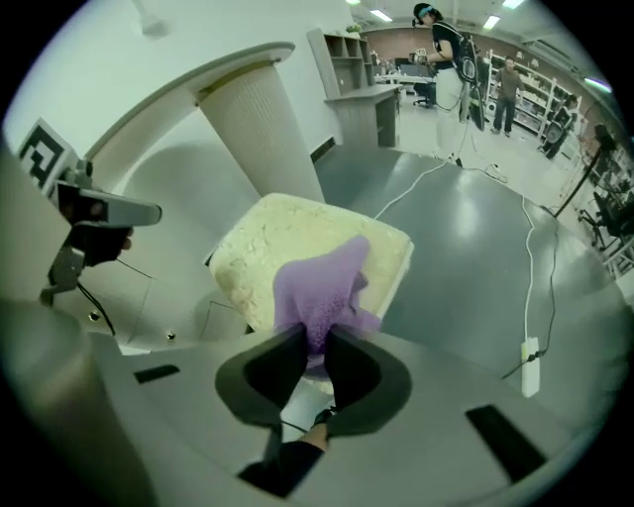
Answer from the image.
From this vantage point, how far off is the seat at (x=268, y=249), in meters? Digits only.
0.251
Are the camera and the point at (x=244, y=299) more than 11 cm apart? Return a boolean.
True
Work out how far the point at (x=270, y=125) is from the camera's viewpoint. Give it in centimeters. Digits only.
37.2
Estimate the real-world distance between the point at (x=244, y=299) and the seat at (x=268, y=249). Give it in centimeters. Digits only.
9.3
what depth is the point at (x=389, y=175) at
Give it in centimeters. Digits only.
87.2
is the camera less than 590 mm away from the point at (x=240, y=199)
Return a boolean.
False
